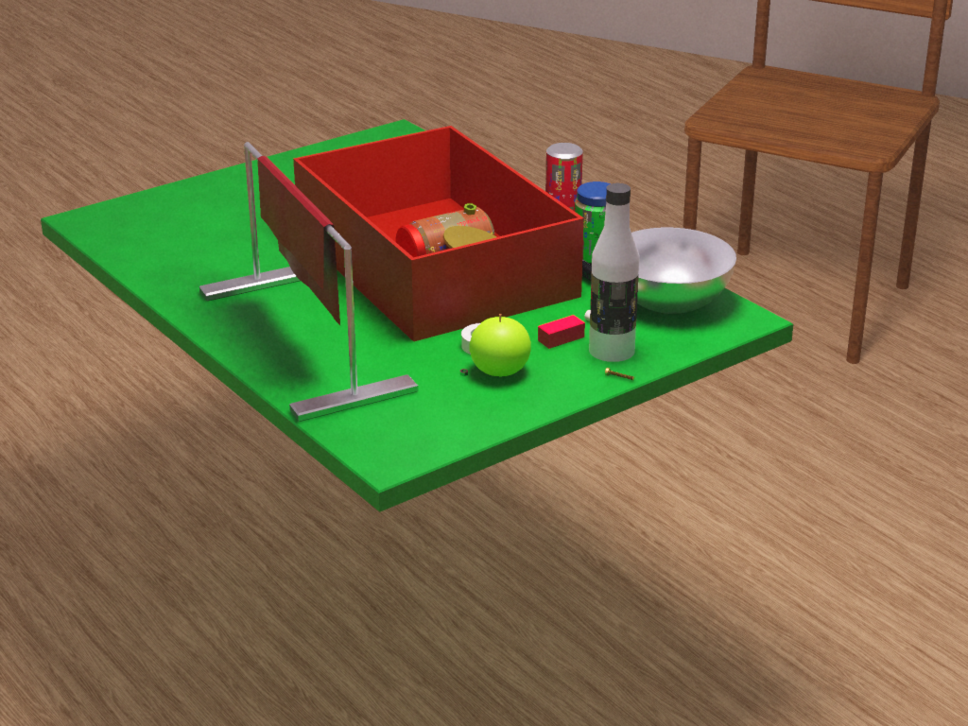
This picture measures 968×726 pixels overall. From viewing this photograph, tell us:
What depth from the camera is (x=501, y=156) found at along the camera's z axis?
4513mm

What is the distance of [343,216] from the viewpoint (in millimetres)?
2355

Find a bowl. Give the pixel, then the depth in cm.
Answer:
(681,266), 238.4 cm

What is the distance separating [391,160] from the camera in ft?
8.368

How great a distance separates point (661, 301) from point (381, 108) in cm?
268.8

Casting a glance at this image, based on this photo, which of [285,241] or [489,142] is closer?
[285,241]

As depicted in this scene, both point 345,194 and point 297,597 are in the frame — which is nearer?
point 345,194

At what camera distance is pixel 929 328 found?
12.093 feet

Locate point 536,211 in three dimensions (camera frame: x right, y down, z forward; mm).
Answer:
(74, -214, 2396)

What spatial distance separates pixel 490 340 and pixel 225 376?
13.84 inches

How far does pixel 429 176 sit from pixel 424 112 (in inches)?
87.76

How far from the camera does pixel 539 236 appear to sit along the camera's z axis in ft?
7.447

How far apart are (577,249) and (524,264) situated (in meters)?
0.083

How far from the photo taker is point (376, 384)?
2125 millimetres

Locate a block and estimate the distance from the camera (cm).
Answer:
[561, 331], 222.4 cm

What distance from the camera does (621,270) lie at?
2132 millimetres

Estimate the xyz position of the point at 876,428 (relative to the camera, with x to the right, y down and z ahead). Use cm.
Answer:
(76.9, 12.9, 333.2)

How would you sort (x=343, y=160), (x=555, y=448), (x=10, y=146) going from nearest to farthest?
(x=343, y=160)
(x=555, y=448)
(x=10, y=146)

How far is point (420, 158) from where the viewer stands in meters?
2.574
